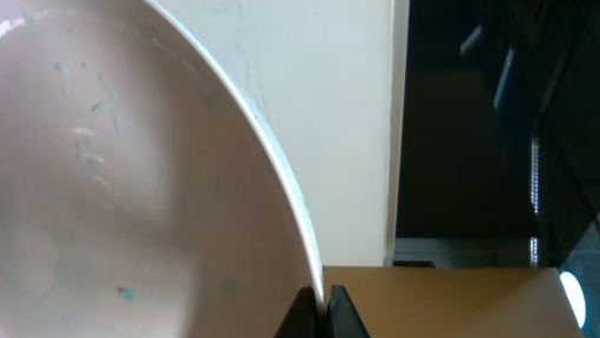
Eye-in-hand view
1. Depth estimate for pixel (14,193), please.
Estimated at 4.7 inches.
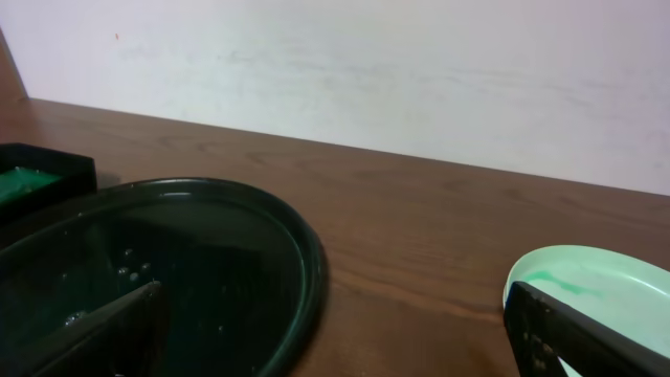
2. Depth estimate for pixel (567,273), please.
Estimated at 12.9 inches.
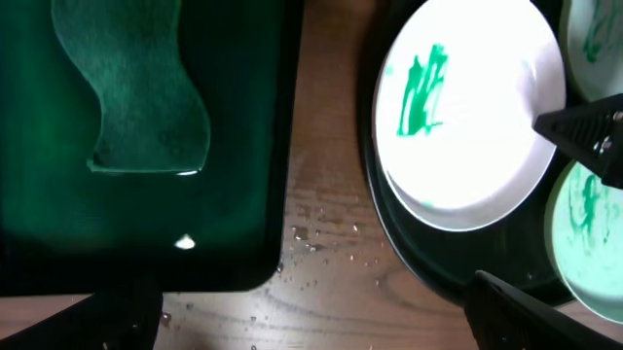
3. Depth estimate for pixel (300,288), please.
Estimated at 10.3 inches.
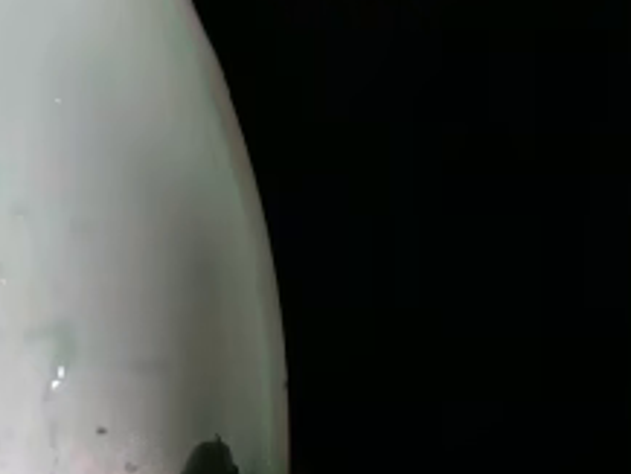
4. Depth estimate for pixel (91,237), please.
Estimated at 3.9 inches.
